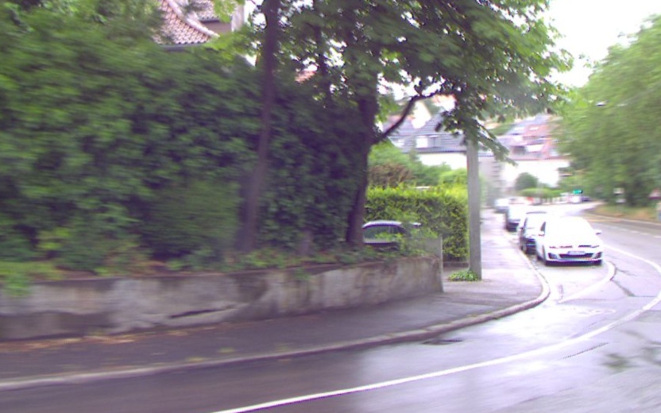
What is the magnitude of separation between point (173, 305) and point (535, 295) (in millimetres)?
8579

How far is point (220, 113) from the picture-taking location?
11.1m

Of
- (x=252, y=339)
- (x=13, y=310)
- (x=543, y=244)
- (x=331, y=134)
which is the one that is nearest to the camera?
(x=13, y=310)

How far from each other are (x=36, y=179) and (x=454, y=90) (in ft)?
23.5

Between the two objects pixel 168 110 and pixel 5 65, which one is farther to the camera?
pixel 168 110

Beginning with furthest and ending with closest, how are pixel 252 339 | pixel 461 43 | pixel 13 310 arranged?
pixel 461 43, pixel 252 339, pixel 13 310

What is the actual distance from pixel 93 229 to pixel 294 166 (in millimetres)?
3527

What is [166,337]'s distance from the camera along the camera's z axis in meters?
9.57

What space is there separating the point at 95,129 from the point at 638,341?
7542 millimetres

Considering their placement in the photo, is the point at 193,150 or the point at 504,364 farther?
the point at 193,150

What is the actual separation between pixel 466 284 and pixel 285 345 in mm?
9018

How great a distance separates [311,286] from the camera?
12282 millimetres

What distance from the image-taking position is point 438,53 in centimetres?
1171

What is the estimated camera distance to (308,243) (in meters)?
13.2

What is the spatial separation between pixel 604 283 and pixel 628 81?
41.1 m

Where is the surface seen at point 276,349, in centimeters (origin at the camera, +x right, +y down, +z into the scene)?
(-66, 162, 918)

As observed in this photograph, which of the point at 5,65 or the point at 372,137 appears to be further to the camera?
the point at 372,137

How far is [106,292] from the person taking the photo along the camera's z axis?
9381 millimetres

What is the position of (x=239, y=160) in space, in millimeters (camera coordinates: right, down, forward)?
(-1353, -651, 11468)

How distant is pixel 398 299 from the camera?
1420 cm

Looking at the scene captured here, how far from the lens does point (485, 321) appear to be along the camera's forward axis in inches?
488

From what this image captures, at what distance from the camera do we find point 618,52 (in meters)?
57.5

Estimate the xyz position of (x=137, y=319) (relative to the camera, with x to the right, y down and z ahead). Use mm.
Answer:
(-2447, 1373, 9692)
